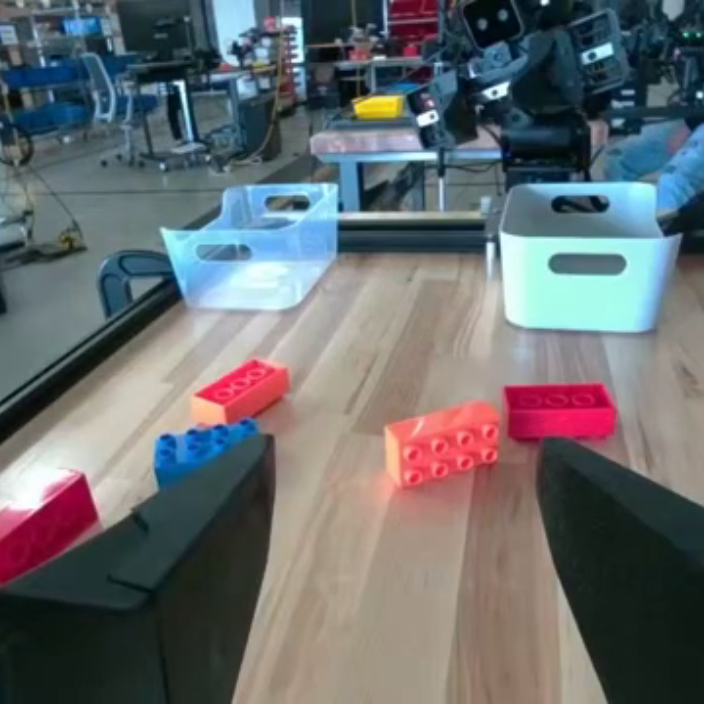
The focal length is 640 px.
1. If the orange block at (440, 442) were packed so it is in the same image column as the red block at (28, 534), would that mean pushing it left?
yes
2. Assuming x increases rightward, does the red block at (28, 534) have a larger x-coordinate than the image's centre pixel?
no
